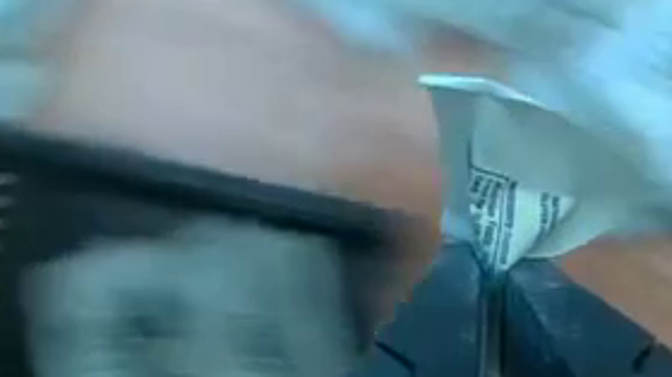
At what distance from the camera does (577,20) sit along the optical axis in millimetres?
190

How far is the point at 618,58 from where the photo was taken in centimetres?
18.3

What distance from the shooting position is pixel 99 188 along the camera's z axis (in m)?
0.23

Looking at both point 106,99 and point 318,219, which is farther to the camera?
point 106,99

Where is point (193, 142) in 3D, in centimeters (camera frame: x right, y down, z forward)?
(-4.1, -1.4, 23.6)

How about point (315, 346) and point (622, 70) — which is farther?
point (315, 346)

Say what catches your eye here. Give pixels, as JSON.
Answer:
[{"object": "single sachet", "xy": [514, 178]}]

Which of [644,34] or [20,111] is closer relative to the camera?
[644,34]

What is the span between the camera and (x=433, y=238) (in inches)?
8.33

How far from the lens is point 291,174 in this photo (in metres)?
0.23

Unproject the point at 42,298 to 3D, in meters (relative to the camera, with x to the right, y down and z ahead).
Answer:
(-0.084, 0.031, 0.237)

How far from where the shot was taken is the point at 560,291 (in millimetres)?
88

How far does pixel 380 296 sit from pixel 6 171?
0.379 ft

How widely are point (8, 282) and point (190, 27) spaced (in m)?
0.09

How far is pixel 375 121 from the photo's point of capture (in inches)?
8.53

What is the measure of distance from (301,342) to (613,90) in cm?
10.3

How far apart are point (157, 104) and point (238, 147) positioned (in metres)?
0.03

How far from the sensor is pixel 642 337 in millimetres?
75
